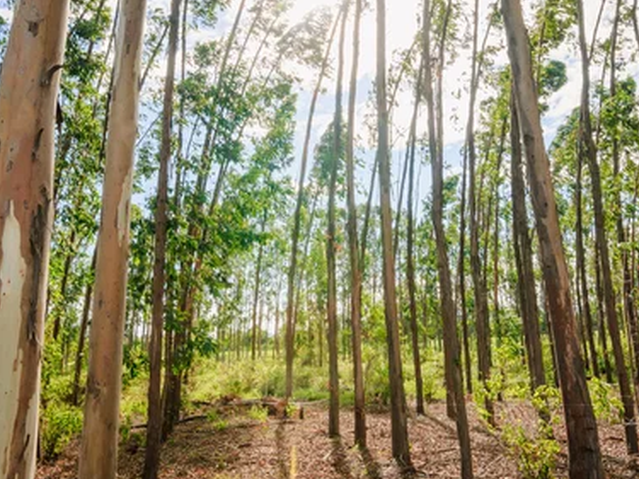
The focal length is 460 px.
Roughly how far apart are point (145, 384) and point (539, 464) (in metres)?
14.2

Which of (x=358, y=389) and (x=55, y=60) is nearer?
(x=55, y=60)

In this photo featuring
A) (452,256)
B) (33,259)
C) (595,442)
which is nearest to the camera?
(33,259)

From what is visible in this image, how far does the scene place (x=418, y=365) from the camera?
39.2 ft

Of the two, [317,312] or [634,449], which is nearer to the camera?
[634,449]

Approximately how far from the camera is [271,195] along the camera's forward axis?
9.73 meters

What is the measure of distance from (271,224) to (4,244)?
19715mm

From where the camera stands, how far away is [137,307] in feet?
27.4

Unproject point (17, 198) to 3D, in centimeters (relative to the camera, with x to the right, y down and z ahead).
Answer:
(-127, -17, 187)

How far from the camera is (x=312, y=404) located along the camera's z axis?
16.6 metres

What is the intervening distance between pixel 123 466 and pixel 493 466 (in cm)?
613

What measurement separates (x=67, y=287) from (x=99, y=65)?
4645 millimetres

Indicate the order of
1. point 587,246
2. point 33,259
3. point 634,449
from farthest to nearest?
point 587,246, point 634,449, point 33,259

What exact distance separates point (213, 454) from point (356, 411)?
2.81 meters

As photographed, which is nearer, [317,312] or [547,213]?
[547,213]

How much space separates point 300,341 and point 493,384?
21.7 metres

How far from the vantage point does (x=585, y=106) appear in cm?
851

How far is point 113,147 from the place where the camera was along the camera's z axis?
9.82 feet

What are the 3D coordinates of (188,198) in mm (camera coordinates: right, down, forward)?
(-2391, -760, 8171)

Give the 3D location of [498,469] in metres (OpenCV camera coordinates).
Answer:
(2.64, 3.38, 7.21)

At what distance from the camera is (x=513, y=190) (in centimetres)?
711

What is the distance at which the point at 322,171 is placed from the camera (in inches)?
749

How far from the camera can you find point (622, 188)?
1053 centimetres
